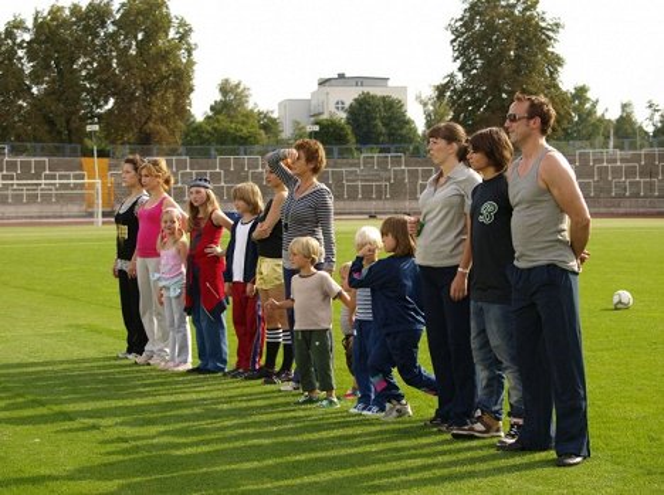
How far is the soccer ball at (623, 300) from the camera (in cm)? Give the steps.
Edges: (612, 299), (633, 299)
Physical size ≈ 28.5 cm
Size in pixels = 633 - 612 = 21 px
Focal length ≈ 1240 px
Depth = focal length * physical size / size in pixels = 1240 * 28.5 / 21 = 1682.9 cm
